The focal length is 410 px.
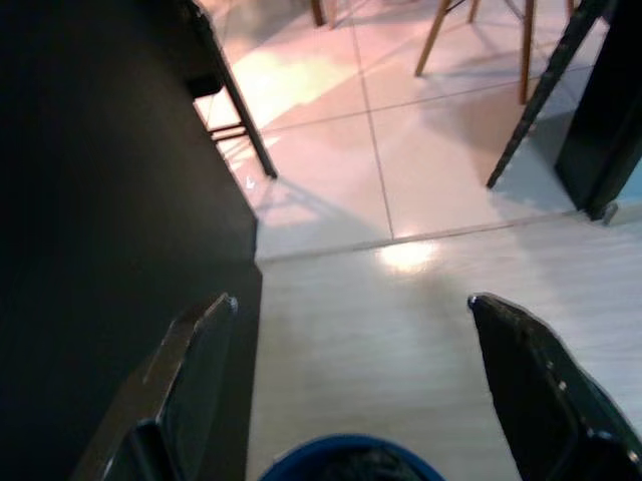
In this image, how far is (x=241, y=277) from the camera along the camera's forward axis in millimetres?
853

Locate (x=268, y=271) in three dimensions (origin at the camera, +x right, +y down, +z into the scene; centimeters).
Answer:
(-13.2, 7.5, 99.0)

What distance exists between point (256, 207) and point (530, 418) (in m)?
1.071

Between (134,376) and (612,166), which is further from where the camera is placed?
(612,166)

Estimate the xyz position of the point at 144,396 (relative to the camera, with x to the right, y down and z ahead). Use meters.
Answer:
(-0.030, 0.027, 0.069)

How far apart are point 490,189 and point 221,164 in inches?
25.18

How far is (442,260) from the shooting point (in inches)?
35.51

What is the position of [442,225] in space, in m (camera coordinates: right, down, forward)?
(0.279, -0.033, 0.957)

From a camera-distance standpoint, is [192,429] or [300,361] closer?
[192,429]

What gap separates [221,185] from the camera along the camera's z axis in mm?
844

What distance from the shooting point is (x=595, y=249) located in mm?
861

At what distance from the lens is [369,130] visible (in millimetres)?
1210

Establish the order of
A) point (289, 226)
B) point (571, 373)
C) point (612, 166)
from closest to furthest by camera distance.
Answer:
1. point (571, 373)
2. point (612, 166)
3. point (289, 226)

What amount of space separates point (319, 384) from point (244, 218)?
403 millimetres

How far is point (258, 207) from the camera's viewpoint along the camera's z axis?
1118mm

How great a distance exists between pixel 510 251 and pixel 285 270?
1.663ft

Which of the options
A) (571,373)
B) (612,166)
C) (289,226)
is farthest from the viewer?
(289,226)

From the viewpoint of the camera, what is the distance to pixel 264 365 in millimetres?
861

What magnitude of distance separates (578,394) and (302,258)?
0.925 meters

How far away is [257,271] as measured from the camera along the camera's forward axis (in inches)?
37.72

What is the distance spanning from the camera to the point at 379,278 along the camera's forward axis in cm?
90.9

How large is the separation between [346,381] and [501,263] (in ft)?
1.347

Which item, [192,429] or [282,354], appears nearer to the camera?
[192,429]
